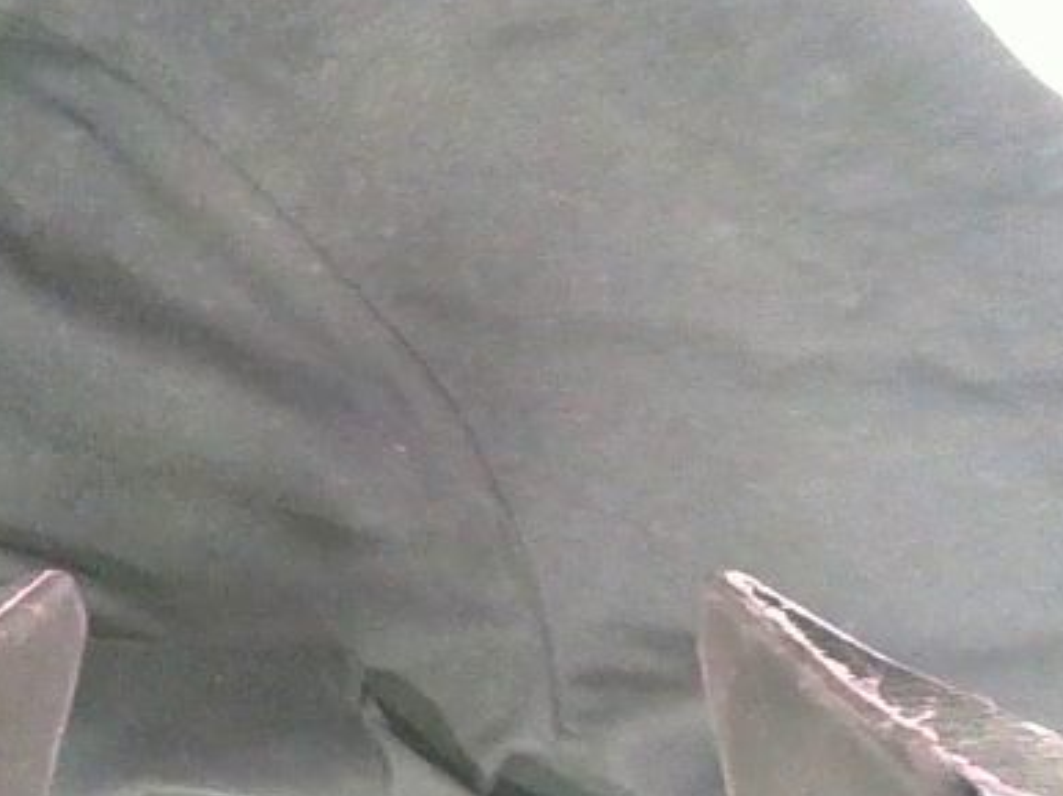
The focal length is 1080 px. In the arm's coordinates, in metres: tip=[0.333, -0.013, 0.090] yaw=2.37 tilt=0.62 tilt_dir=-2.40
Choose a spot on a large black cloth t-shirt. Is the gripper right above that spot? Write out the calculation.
Large black cloth t-shirt: at (386, 210)
Where the gripper would land: (386, 454)
Gap right in the image ≈ 0.000 m
Gap up in the image ≈ 0.050 m
Image right, in the arm's axes = (cos(yaw), sin(yaw)) = (cos(2.37), sin(2.37)) = (-0.717, 0.697)
Image up, in the arm's axes = (-sin(yaw), cos(yaw)) = (-0.697, -0.717)
Move = gap right × image right + gap up × image up = 0.000 × (-0.717, 0.697) + 0.050 × (-0.697, -0.717) = (-0.035, -0.036) m
Target = tip + move = (0.333, -0.013) + (-0.035, -0.036) = (0.298, -0.049) m
Length of the move = √((-0.035)² + (-0.036)²) = 0.050 m
Lined up (within 0.02 m)? 0.050 ≥ 0.02, so no
